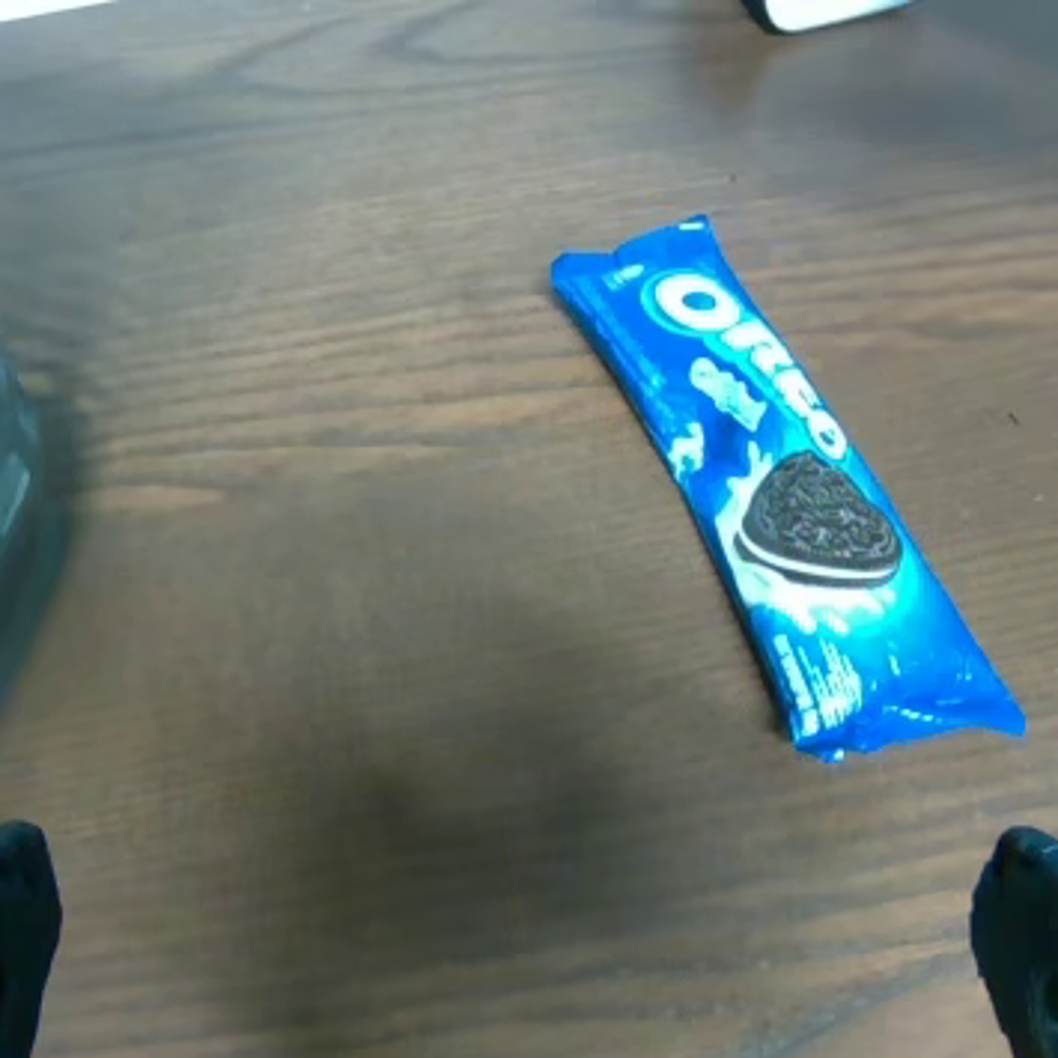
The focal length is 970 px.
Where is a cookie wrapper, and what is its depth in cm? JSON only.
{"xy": [880, 675], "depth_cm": 24.1}
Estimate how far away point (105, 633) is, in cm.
29.1
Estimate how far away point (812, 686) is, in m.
0.242
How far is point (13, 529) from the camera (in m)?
0.263
